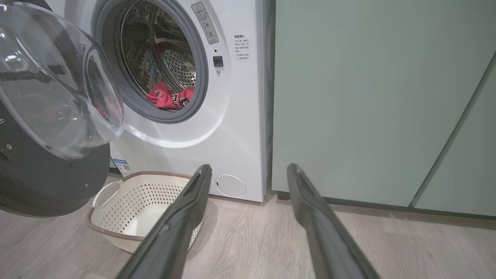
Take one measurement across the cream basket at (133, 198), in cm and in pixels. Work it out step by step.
True size ~ 25.8 cm
Edge pixels: (105, 236), (155, 171)
Size in the image = sqrt((155 - 105)**2 + (236 - 171)**2) = 82 px
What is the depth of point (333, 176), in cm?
57.5
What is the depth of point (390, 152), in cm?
49.3
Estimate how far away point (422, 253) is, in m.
0.545
